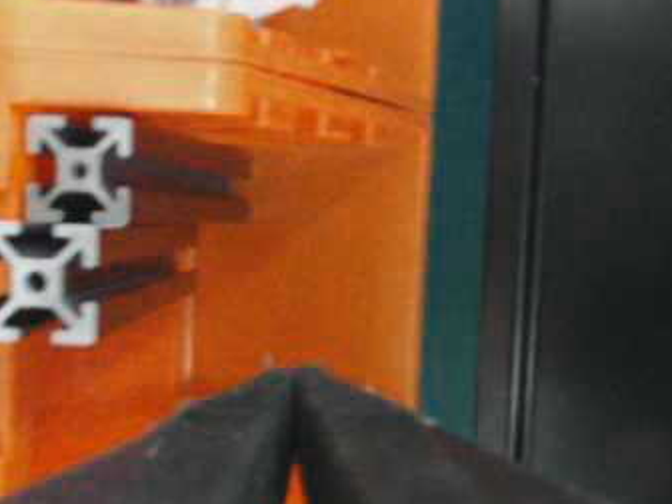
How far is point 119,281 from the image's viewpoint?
251mm

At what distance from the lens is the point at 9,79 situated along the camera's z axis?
0.24 meters

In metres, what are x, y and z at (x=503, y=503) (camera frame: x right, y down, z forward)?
(0.013, 0.019, 0.098)

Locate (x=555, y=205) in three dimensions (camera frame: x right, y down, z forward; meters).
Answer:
(0.063, -0.013, 0.382)

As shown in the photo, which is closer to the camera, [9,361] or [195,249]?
[9,361]

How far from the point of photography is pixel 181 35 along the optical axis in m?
0.24

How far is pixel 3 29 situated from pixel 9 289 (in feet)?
0.16

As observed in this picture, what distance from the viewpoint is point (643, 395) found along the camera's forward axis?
1.241ft

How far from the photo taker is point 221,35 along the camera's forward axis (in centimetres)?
24.5

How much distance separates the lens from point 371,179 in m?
0.39

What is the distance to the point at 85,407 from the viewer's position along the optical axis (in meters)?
0.36

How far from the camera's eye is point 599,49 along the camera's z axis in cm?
37.9

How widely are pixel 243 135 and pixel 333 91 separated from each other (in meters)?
0.02

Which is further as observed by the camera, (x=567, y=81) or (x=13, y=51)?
(x=567, y=81)

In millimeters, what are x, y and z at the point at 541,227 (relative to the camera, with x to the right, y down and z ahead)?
(59, -7, 383)

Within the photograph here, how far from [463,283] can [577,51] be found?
7.6cm

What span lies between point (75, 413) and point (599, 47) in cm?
18.1

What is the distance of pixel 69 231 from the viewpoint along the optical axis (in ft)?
0.69

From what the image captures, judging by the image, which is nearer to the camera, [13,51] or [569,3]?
[13,51]

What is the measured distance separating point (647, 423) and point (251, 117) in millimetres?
176

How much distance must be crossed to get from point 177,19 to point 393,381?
17.4cm
